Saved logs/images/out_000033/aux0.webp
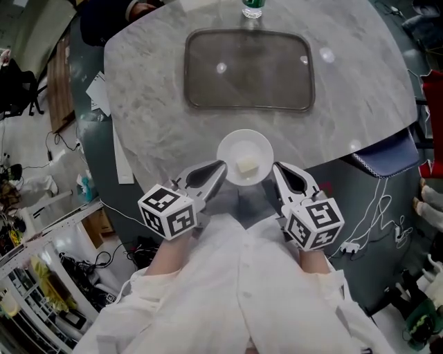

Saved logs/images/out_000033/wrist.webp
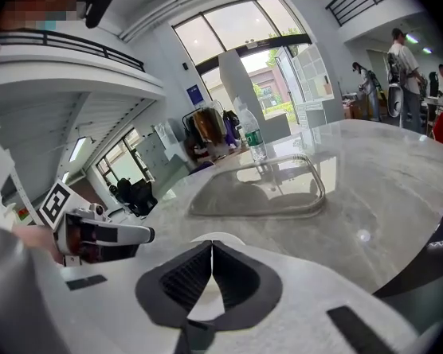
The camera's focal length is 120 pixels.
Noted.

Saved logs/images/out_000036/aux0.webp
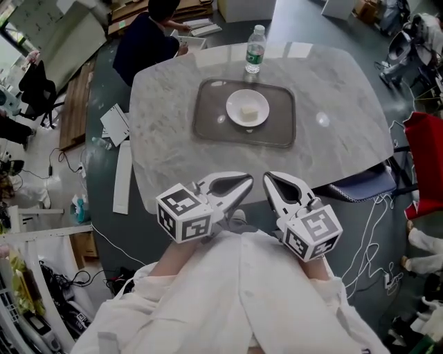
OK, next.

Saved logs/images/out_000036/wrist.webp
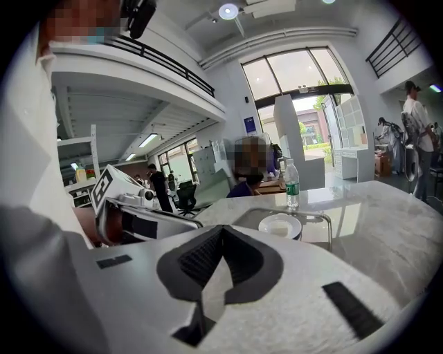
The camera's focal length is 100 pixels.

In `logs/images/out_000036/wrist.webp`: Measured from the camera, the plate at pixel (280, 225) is 1.0 feet away.
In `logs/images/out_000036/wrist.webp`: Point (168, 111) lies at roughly 7.8 feet from the camera.
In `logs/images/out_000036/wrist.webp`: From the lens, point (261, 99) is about 9.6 feet away.
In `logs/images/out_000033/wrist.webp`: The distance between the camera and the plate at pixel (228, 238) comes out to 0.7 feet.
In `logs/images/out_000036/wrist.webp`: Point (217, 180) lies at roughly 10.8 feet from the camera.
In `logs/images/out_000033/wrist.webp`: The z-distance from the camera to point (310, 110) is 7.0 feet.
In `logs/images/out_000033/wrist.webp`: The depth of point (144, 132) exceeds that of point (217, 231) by 9.4 feet.
